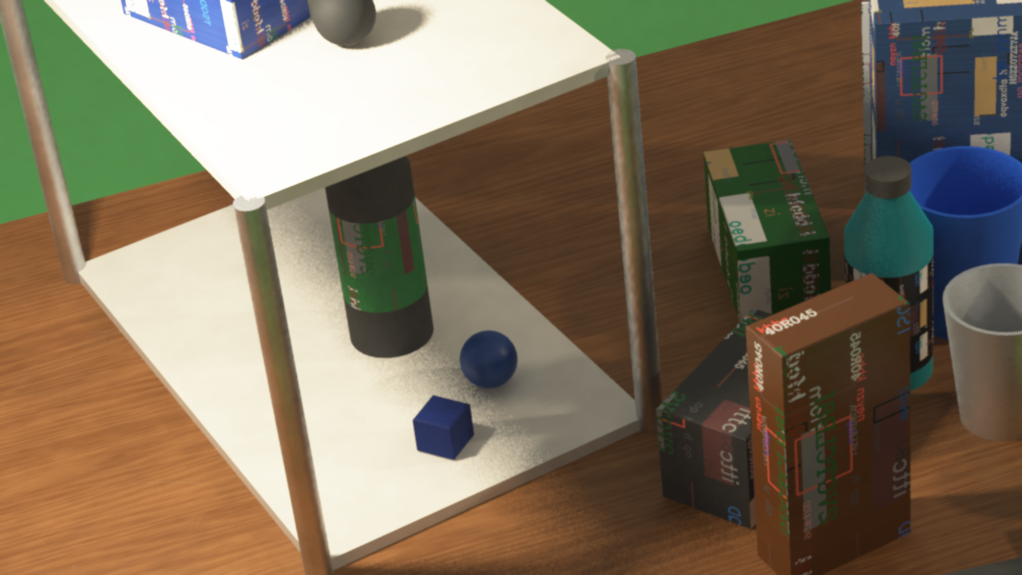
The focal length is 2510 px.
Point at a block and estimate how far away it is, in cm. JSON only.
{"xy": [443, 427], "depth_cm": 165.0}
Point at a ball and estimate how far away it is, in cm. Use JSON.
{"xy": [488, 359], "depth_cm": 169.8}
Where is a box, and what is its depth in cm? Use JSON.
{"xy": [766, 227], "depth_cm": 174.8}
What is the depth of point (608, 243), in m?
1.868
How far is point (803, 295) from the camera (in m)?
1.758
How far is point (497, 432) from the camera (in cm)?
168.5
